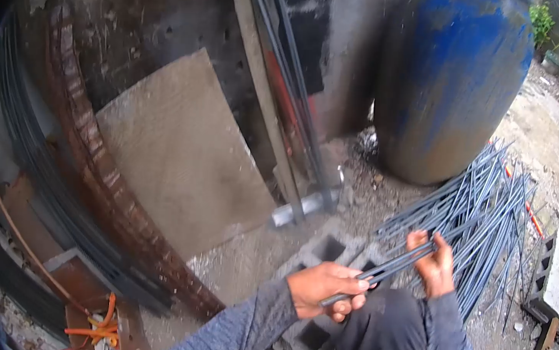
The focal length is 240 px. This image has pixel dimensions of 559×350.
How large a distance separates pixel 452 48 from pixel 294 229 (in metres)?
0.745

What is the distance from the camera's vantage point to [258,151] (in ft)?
2.748

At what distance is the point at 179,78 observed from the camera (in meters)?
0.487

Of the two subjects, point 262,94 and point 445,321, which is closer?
point 445,321

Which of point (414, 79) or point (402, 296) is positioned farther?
point (414, 79)

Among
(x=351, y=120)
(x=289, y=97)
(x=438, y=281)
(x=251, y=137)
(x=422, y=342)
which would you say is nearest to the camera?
(x=422, y=342)

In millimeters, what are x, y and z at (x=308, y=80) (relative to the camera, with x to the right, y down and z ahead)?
(87, -312, 736)

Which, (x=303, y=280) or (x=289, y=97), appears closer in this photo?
(x=303, y=280)

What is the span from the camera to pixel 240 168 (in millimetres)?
680

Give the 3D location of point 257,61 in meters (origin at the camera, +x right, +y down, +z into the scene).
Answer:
(-0.053, -0.228, 0.442)

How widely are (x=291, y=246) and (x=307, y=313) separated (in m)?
0.509

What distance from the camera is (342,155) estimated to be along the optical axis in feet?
3.239

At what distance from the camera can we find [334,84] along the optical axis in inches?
30.60

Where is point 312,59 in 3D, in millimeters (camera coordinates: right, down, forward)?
(91, -362, 677)

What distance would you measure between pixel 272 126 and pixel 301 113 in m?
0.125

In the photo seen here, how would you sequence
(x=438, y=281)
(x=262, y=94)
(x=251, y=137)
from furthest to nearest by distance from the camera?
(x=251, y=137) → (x=262, y=94) → (x=438, y=281)

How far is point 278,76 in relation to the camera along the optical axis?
575mm

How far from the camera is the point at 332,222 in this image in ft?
2.079

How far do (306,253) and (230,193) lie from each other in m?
0.288

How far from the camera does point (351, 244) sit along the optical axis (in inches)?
22.91

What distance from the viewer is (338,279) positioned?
0.292 m

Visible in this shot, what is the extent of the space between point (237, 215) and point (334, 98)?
54.4 centimetres

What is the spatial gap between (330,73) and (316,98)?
4.26 inches
